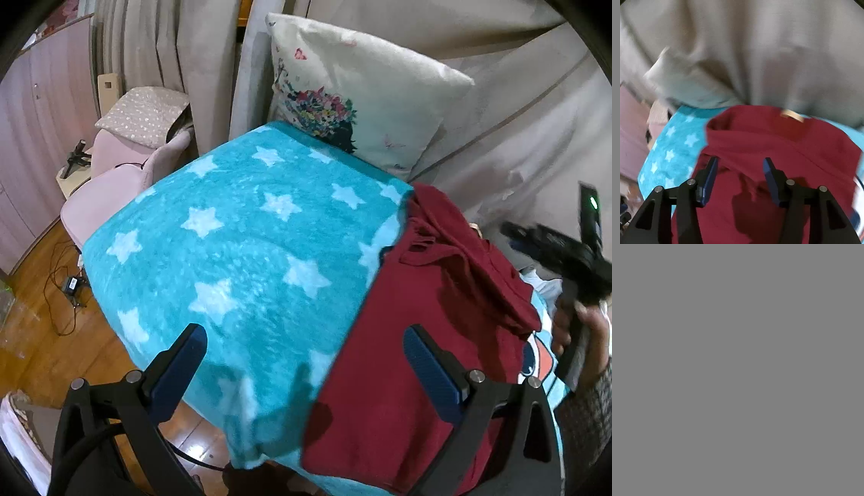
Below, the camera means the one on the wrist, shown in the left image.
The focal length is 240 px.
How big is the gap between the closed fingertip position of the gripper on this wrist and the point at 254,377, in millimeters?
118

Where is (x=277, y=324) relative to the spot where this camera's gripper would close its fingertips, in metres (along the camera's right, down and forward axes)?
(-0.027, 0.038, 0.106)

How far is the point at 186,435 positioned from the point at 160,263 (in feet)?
2.767

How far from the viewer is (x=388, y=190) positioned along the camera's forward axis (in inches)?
16.37

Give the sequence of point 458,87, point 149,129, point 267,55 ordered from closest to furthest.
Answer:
point 458,87, point 267,55, point 149,129

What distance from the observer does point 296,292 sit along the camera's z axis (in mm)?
262

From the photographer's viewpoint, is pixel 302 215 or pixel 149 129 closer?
pixel 302 215

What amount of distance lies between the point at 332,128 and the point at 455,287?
35.1 cm

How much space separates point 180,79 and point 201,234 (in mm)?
807

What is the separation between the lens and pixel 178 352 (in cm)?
8.0

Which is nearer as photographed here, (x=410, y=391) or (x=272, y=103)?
(x=410, y=391)

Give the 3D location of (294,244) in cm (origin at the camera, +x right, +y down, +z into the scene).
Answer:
(-1.2, -1.3, 29.8)

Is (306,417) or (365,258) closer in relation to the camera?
(306,417)

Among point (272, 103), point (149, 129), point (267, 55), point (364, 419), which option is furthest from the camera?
point (149, 129)

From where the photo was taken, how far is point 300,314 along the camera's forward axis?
0.248 metres

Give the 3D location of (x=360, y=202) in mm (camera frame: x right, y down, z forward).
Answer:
(93, -85, 372)

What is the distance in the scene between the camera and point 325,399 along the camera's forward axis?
0.194 meters

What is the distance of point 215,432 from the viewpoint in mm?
666

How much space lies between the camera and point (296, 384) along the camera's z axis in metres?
0.205

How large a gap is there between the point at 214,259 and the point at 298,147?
289mm

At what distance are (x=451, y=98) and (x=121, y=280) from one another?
0.504 m

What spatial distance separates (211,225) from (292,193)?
0.131 m

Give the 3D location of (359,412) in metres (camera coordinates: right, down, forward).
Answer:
(0.054, 0.153, 0.186)

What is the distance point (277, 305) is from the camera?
0.248m

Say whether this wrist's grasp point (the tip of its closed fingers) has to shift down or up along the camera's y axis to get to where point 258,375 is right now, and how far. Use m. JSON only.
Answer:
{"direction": "down", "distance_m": 0.081}

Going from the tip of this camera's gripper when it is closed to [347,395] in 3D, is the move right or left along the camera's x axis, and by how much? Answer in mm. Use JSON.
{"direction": "right", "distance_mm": 43}

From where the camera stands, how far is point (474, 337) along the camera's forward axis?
10.06 inches
